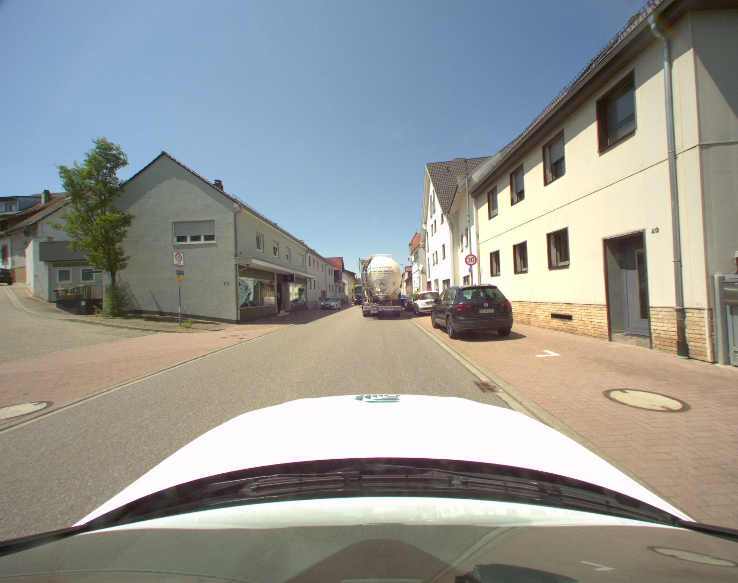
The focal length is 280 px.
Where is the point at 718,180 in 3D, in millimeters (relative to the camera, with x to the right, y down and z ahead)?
(6100, -1910, 4886)

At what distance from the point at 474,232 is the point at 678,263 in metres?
9.66

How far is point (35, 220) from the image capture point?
25.8 meters

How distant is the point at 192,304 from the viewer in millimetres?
15329

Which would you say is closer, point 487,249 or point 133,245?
point 487,249

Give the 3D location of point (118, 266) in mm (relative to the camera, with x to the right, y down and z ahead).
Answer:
(-12833, -1153, 13858)

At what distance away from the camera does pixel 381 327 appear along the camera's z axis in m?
12.1

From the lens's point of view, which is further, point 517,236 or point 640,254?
point 517,236

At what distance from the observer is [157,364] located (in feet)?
21.5

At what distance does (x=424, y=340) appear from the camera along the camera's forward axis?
8642 mm

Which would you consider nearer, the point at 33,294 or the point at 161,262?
the point at 161,262

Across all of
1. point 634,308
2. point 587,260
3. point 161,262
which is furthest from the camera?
point 161,262

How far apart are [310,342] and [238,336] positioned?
145 inches

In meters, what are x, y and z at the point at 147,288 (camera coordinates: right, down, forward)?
(-12.66, -0.07, 15.45)

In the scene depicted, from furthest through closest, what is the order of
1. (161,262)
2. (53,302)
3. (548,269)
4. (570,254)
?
(53,302) > (161,262) > (548,269) > (570,254)

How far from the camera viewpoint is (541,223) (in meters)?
9.18

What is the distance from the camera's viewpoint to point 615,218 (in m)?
6.50

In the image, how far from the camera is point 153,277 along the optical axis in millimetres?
15395

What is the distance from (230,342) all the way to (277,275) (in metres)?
13.1

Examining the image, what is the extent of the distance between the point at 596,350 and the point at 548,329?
3.07 meters

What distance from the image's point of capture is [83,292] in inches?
656

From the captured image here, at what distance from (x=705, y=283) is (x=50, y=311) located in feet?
82.1

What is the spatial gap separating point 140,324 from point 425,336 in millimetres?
12370
